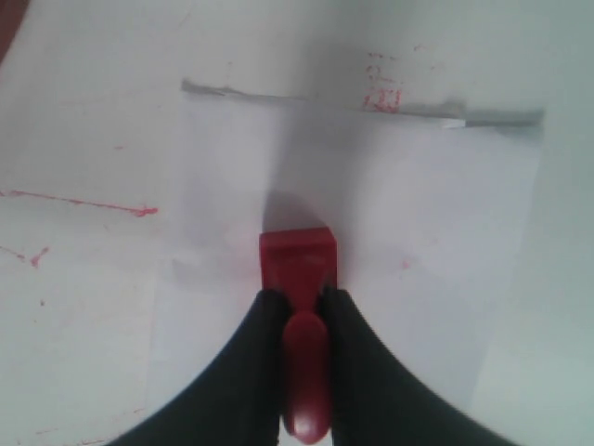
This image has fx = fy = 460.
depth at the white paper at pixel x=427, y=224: 5.4 inches.
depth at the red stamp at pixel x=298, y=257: 4.7 inches.
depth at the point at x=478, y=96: 5.2 inches.
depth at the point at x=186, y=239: 5.2 inches.
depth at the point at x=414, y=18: 4.9 inches.
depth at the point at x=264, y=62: 4.8 inches.
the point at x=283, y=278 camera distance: 4.6 inches.
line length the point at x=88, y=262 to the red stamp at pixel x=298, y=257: 2.4 inches.
